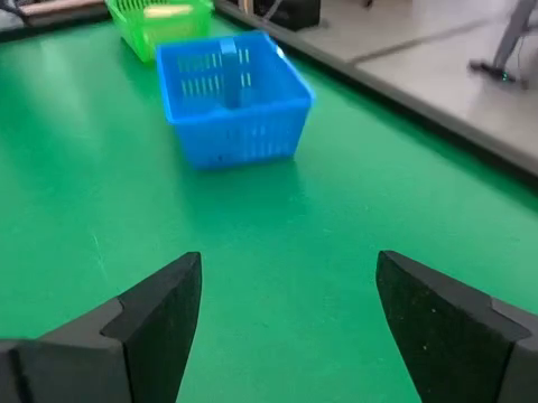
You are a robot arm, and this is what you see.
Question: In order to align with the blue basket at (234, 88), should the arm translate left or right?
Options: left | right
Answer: left

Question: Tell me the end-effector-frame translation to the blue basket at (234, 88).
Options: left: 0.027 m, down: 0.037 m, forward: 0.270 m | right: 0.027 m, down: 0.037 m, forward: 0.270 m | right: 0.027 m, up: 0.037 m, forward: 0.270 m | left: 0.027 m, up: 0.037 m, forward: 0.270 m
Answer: left: 0.027 m, up: 0.037 m, forward: 0.270 m

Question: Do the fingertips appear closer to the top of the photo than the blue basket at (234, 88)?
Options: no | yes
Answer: no

